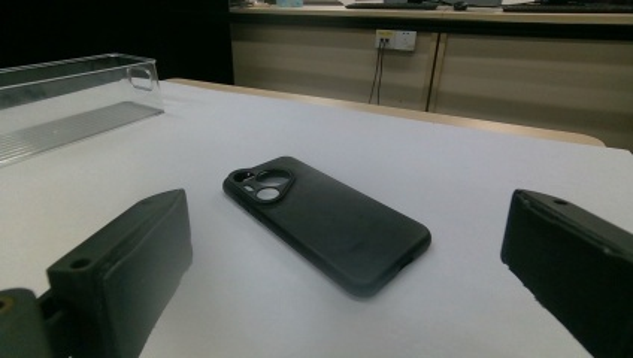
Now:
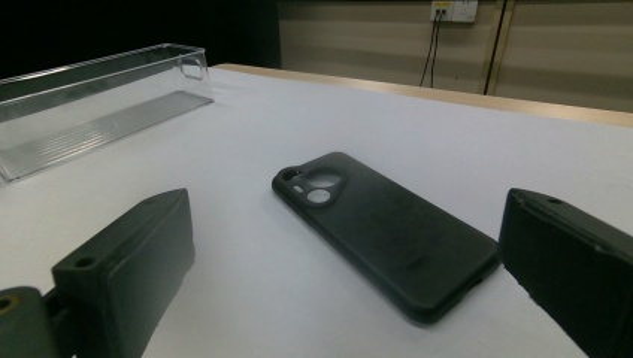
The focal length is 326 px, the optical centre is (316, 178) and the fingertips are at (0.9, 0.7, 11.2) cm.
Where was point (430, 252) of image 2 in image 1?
[369, 237]
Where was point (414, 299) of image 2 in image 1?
[353, 276]
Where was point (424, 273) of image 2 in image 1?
[363, 255]
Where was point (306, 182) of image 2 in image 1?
[256, 182]
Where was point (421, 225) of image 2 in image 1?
[361, 215]
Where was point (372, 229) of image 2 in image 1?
[317, 220]
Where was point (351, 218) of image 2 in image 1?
[298, 212]
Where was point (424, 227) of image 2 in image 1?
[364, 217]
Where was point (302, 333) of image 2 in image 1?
[250, 314]
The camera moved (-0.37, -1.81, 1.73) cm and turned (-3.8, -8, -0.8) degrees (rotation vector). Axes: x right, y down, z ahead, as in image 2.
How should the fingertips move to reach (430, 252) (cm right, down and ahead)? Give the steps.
In image 1: (369, 237)
Lens distortion: small
Corrected for the turn = (369, 237) rotated by (3.8, 8, 0.8) degrees = (416, 218)
Parallax in y = 218 - 252 = -34 px
Pixels from centre = 218 - 178 = 40 px
Depth = (focal length × move down - pixels from centre × move ahead) / parallax = (326 × (-1.81) - 40 × 1.73) / (-34) = (-590.06 - 69.2) / (-34) = -659.26 / (-34) = 19.4 cm
Right of the camera ≈ 6.9 cm
Down from the camera ≈ 4.5 cm
Offset = (right, down, depth) - fingertips = (6.9, 4.5, 19.4) - (0.9, 0.7, 11.2) = (6.0, 3.8, 8.2) cm
Would the fingertips close on that exact spot? no
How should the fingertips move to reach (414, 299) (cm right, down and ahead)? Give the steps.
In image 1: (353, 276)
Lens distortion: small
Corrected for the turn = (353, 276) rotated by (3.8, 8, 0.8) degrees = (398, 256)
Parallax in y = 256 - 299 = -43 px
Pixels from centre = 256 - 178 = 78 px
Depth = (focal length × move down - pixels from centre × move ahead) / parallax = (326 × (-1.81) - 78 × 1.73) / (-43) = (-590.06 - 134.94) / (-43) = -725 / (-43) = 16.9 cm
Right of the camera = (x - centre x) × depth / focal length = (414 - 316) × 16.9 / 326 = 5.1 cm
Down from the camera = (y - centre y) × depth / focal length = (299 - 178) × 16.9 / 326 = 6.3 cm
Offset = (right, down, depth) - fingertips = (5.1, 6.3, 16.9) - (0.9, 0.7, 11.2) = (4.2, 5.6, 5.7) cm
Would the fingertips close on that exact spot? no
